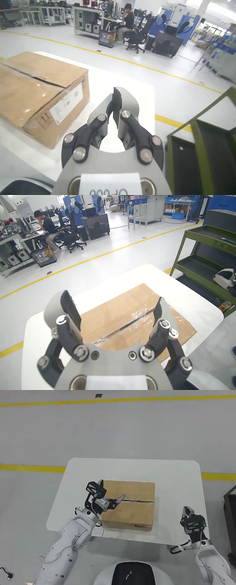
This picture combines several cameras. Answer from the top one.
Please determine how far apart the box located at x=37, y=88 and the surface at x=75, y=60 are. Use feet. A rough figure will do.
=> Roughly 6 feet.
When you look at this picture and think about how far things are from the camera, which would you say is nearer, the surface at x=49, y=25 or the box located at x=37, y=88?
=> The box located at x=37, y=88 is closer.
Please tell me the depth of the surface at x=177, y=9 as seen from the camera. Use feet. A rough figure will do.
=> The depth is 8 feet.
